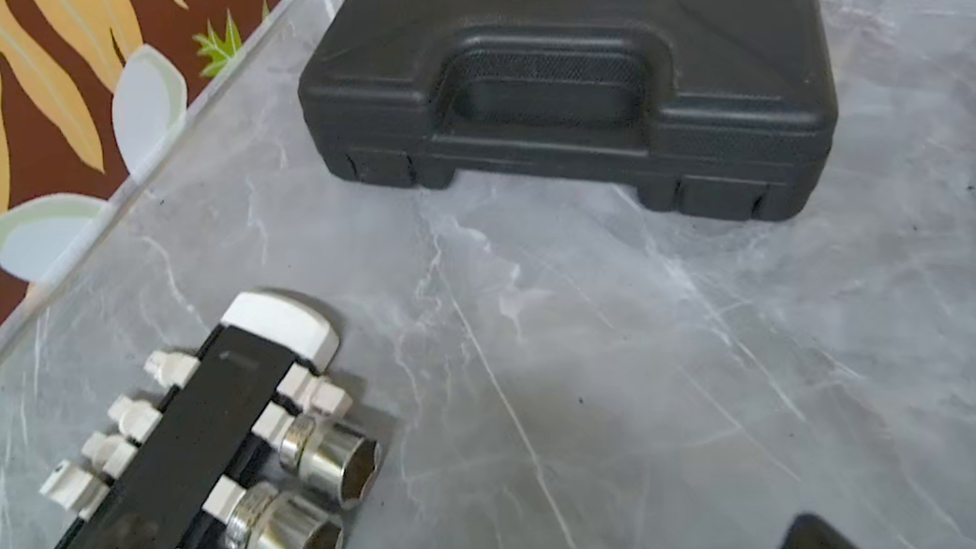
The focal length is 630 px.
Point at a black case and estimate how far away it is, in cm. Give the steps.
Position in the image: (593, 31)
Opposite edges: (308, 64), (826, 50)
Span in the image = √((826 − 308)² + (64 − 50)²) = 518 px
Real span ≈ 22.5 cm
Distance from the camera = focal length × real span ÷ span in the image = 630 × 22.5 ÷ 518 = 27.4 cm
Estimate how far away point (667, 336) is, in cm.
25.6
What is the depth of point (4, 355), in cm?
30.0
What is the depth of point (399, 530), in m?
0.23
